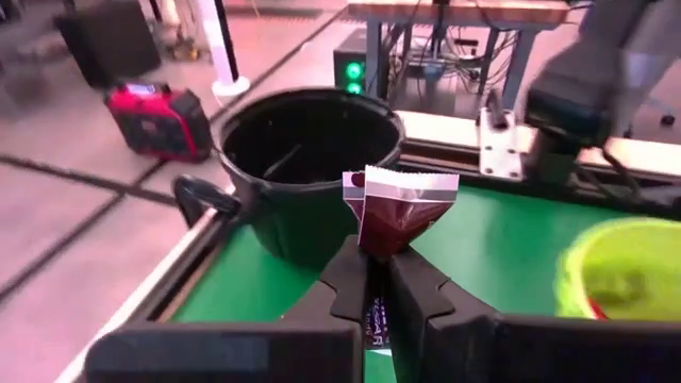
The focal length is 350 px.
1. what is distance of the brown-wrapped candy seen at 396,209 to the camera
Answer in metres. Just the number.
0.08
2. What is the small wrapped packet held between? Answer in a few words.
The gripper's fingers
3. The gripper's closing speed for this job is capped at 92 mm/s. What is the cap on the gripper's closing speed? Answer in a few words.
92 mm/s
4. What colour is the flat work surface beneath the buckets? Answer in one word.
Green
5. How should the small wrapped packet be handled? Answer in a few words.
Grip gently, without crushing it
